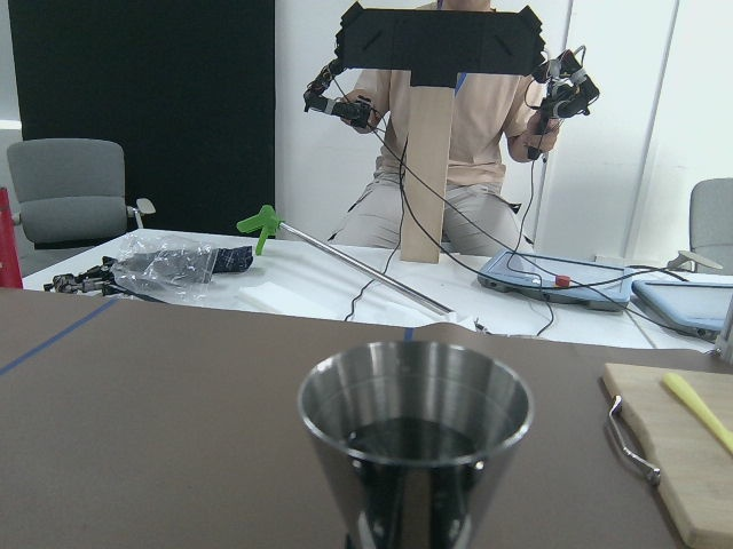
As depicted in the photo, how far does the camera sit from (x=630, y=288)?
1065mm

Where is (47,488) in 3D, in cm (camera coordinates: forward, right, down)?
(38.8, -23.4, 15.5)

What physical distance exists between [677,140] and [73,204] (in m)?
2.641

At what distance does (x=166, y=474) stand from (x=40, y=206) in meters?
2.214

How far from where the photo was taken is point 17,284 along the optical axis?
81.4 cm

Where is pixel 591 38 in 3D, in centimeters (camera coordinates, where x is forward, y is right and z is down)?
(226.2, 95.5, -102.0)

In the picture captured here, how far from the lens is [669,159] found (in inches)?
93.37

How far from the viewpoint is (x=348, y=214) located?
1622 millimetres

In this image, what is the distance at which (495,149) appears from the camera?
167.8cm

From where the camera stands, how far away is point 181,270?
0.997 m

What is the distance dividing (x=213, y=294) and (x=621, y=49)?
6.905 ft

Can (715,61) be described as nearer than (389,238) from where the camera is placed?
No

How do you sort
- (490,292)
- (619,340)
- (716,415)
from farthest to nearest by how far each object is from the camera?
(490,292) → (619,340) → (716,415)

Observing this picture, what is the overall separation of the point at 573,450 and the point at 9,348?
1.928 ft

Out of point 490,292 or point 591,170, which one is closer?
point 490,292

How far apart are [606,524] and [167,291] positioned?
0.800 meters

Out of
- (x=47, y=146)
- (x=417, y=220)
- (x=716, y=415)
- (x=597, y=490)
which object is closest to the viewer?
(x=597, y=490)

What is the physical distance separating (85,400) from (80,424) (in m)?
0.039

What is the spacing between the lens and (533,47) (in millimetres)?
1094

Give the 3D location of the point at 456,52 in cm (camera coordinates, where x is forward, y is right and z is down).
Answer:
(111.5, 18.7, -47.3)

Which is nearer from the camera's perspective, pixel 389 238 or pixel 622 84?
pixel 389 238

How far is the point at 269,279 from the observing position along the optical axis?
111.5 cm

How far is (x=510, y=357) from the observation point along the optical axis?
611mm
